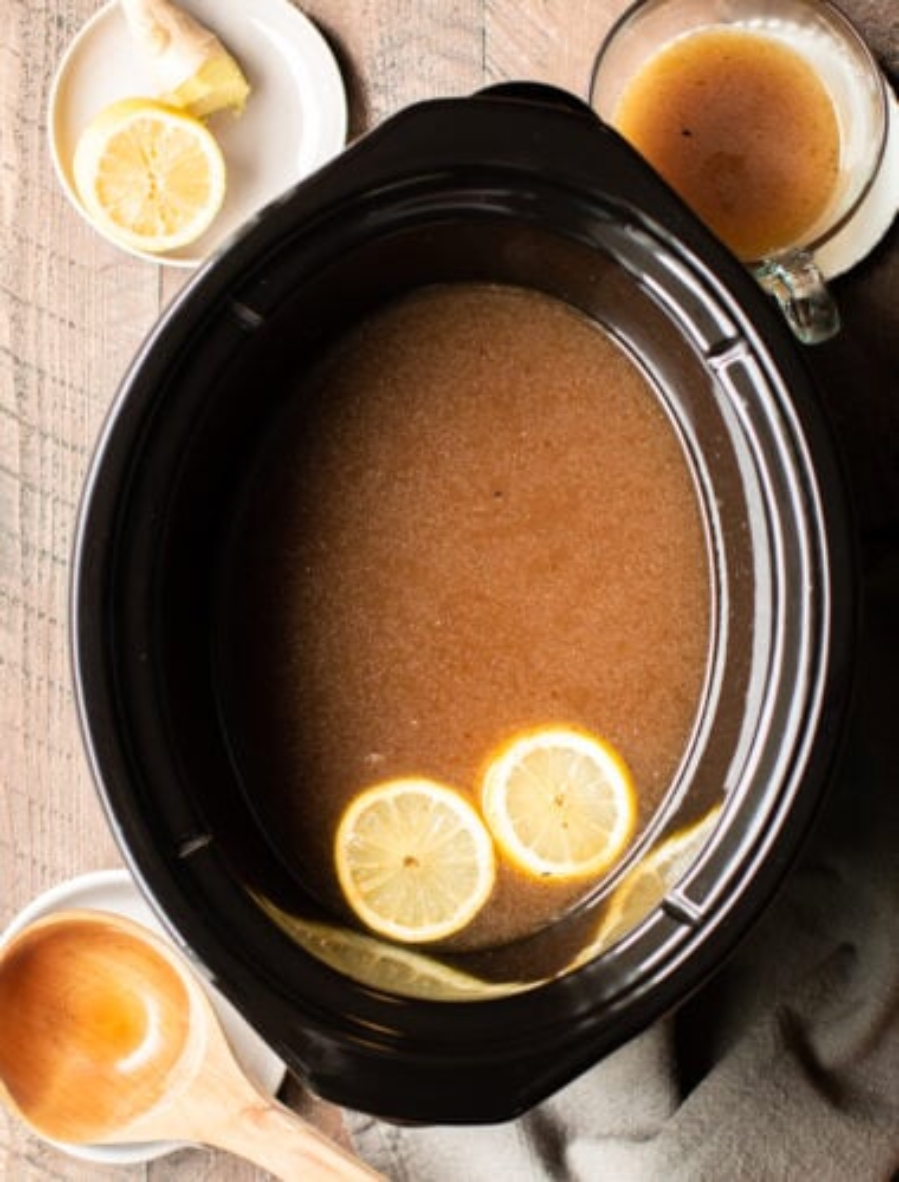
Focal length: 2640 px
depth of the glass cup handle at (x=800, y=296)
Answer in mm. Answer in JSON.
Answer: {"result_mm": 913}
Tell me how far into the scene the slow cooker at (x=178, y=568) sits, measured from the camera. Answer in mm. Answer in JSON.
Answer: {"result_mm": 906}
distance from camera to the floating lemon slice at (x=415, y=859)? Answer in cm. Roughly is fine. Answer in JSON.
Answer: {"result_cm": 92}
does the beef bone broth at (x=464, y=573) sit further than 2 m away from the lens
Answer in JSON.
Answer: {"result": false}
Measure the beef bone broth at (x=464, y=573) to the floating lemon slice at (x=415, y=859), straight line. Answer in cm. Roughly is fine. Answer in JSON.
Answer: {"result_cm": 10}
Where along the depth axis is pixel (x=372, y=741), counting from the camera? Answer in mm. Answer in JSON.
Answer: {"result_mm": 931}
